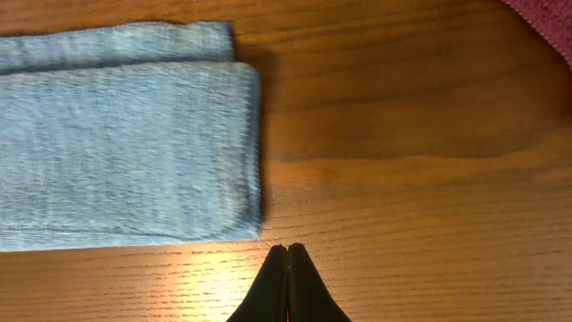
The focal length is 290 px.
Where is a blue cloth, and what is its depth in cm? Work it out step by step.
Position in the image: (130, 116)
Edges: (126, 25), (130, 244)
Span in the image = sqrt((130 - 126)^2 + (244 - 25)^2) = 219 px
Actual span ≈ 11.9 cm
Distance from the camera = focal length * actual span / span in the image = 290 * 11.9 / 219 = 15.8 cm
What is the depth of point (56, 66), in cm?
15.9
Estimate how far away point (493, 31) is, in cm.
13.9
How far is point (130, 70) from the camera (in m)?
0.151
